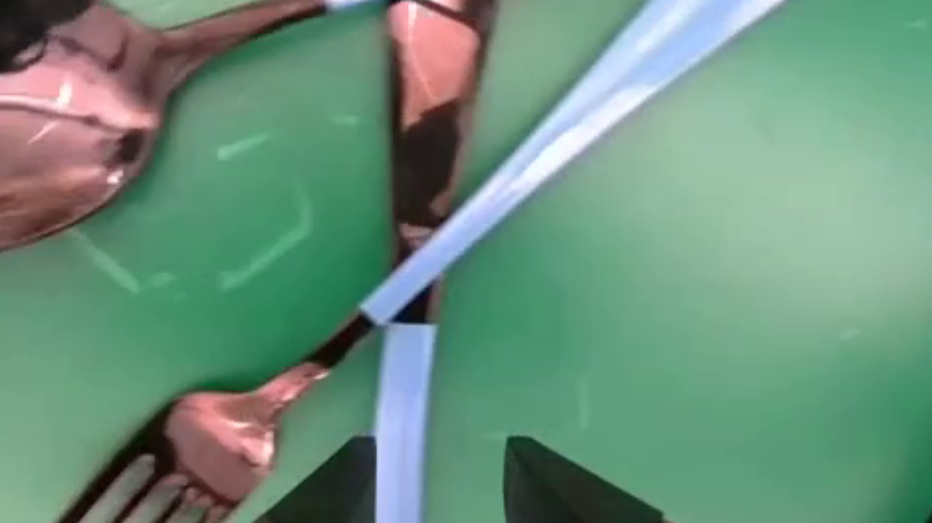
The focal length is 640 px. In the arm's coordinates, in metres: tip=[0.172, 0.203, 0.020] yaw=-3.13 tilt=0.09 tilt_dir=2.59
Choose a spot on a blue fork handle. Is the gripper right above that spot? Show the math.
Blue fork handle: pixel (397, 484)
Going straight down, the gripper lands at: (425, 396)
Gap right in the picture ≈ -0.005 m
Gap up in the picture ≈ -0.019 m
Picture right, in the arm's axes = (cos(yaw), sin(yaw)) = (cos(-3.13), sin(-3.13)) = (-1.000, -0.012)
Picture up, in the arm's axes = (-sin(yaw), cos(yaw)) = (0.012, -1.000)
Move = gap right × picture right + gap up × picture up = -0.005 × (-1.000, -0.012) + (-0.019) × (0.012, -1.000) = (0.005, 0.019) m
New position = tip + move = (0.172, 0.203) + (0.005, 0.019) = (0.177, 0.222) m
Distance to move = √(0.005² + 0.019²) = 0.01965 m
Lined up (within 0.02 m)? 0.01965 < 0.02, so yes
